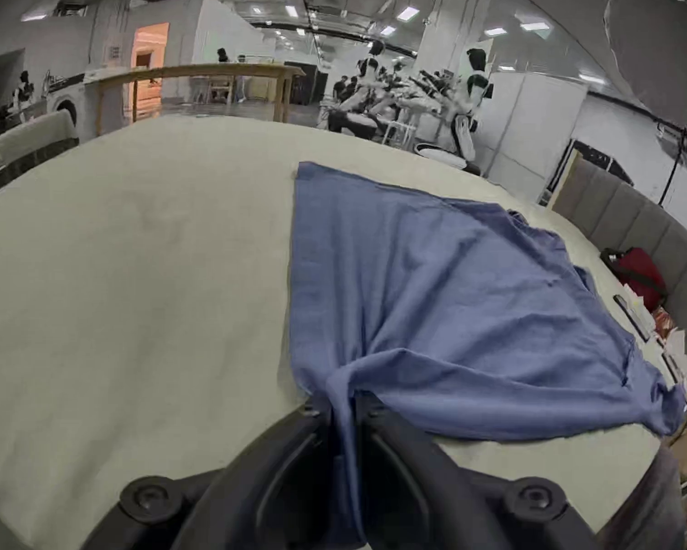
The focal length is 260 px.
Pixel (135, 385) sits 10.5cm from the camera.
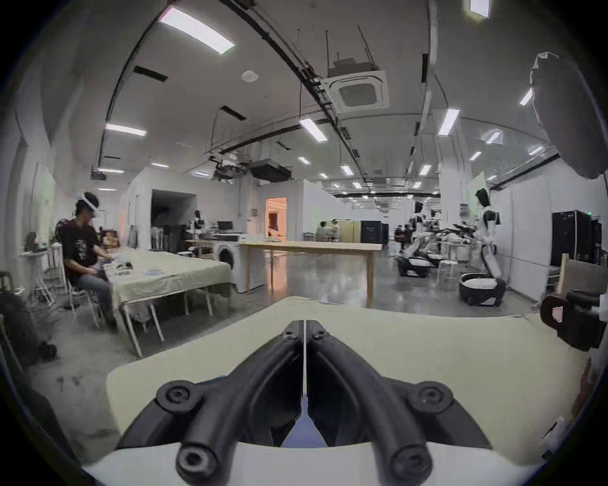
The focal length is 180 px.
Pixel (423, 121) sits 363.3cm from the camera.
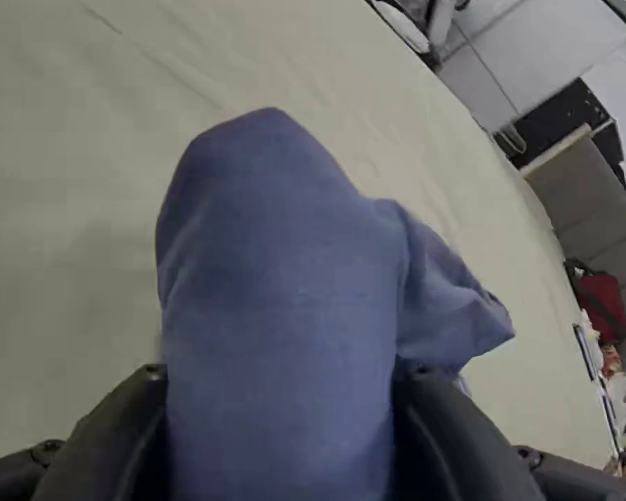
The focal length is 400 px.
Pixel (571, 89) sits 396.7cm from the camera.
